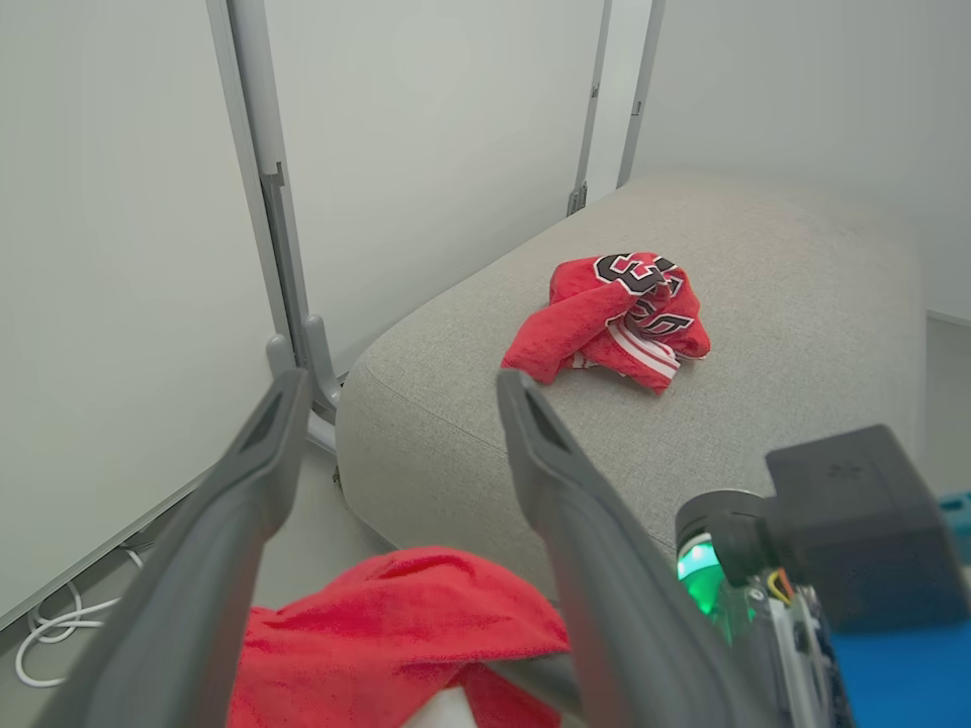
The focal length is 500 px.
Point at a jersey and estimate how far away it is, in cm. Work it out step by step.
Pixel: (612, 313)
Edge pixels: (535, 312), (702, 327)
Size in pixels = √((702 - 535)² + (327 - 312)²) = 168 px
Physical size ≈ 15.9 cm
Distance = focal length · physical size / size in pixels = 500 · 15.9 / 168 = 47.3 cm
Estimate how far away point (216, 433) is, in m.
0.765
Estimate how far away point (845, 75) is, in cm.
99.6
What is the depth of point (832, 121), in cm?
104.8
